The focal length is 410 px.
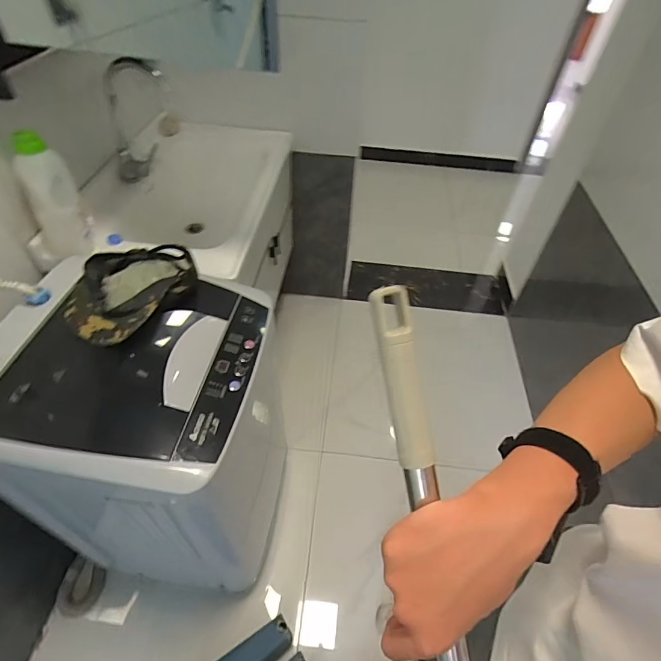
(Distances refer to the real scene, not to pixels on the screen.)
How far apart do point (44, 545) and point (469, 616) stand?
1108 millimetres

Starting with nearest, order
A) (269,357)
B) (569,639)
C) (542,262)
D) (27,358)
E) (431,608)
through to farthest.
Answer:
(431,608) → (569,639) → (27,358) → (542,262) → (269,357)

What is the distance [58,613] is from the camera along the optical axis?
3.510ft

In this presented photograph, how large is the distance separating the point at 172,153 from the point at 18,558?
127.6cm

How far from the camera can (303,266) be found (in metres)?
1.854

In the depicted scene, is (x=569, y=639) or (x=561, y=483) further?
(x=569, y=639)

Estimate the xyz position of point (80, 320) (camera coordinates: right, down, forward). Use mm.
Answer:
(-447, -18, 740)

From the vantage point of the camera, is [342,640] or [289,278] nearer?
[342,640]

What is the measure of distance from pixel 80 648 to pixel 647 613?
50.95 inches

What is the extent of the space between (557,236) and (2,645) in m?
2.146

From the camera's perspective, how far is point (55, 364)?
0.889 metres

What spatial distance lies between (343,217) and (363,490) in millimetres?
1058

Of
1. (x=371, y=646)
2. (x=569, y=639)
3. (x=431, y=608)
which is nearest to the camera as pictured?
(x=431, y=608)

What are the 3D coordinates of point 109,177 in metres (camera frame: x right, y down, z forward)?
(-0.661, -0.457, 1.237)

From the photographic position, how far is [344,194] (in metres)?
1.592

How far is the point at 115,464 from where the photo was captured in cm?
60.5

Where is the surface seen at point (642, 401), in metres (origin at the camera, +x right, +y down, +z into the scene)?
(0.257, 0.058, 0.341)

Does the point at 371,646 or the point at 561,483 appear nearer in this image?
the point at 561,483

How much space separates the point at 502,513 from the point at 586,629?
0.122m

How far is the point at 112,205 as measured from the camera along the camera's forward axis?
4.345ft

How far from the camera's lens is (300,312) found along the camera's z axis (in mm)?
2036

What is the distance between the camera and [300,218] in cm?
162.9

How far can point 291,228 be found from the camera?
1.659m
